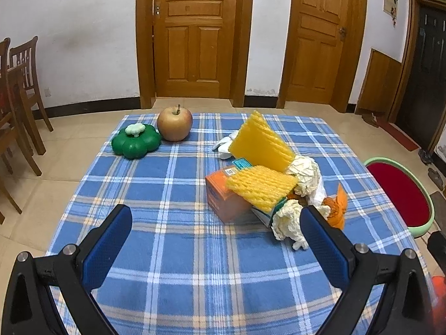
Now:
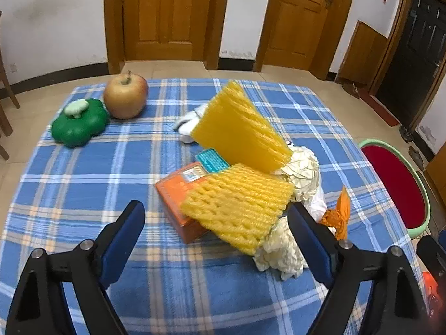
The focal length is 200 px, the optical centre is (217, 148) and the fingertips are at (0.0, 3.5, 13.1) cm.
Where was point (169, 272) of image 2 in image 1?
[210, 241]
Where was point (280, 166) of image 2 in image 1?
[288, 164]
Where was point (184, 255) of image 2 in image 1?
[222, 230]
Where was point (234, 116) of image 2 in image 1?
[257, 133]
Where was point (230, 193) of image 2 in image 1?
[255, 178]
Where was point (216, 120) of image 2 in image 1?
[245, 137]
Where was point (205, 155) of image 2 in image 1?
[238, 161]
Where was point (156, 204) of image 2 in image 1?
[201, 197]
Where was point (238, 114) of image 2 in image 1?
[259, 131]
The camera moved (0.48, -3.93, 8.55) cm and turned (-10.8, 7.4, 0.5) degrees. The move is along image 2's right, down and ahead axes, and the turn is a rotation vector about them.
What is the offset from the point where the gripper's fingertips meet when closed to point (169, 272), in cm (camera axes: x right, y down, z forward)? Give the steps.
In image 1: (210, 241)
Lens distortion: too large to triangulate
Depth ≈ 14.2 cm
Right of the camera ≈ -4.0 cm
Down from the camera ≈ 10.5 cm
From the fingertips = (right, down, depth) − fingertips = (-4.0, 10.5, 14.2) − (0.0, 3.5, 13.1) = (-4.0, 7.0, 1.1) cm
Between the fingers? no
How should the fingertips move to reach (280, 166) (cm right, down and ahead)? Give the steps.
In image 1: (288, 164)
Lens distortion: small
Without the rotation = (288, 164) rotated by (10.8, -7.4, -0.5) degrees = (260, 126)
Parallax in y = 126 − 166 = -40 px
Pixels from centre = 126 − 148 = -22 px
Depth = (focal length × move down − pixels from centre × move ahead) / parallax = (200 × (-3.93) − (-22) × 8.55) / (-40) = (-786 − (-188.1)) / (-40) = -597.9 / (-40) = 14.9 cm
Right of the camera ≈ 4.9 cm
Down from the camera ≈ 1.4 cm
From the fingertips = (right, down, depth) − fingertips = (4.9, 1.4, 14.9) − (0.0, 3.5, 13.1) = (4.9, -2.1, 1.8) cm
Between the fingers? no
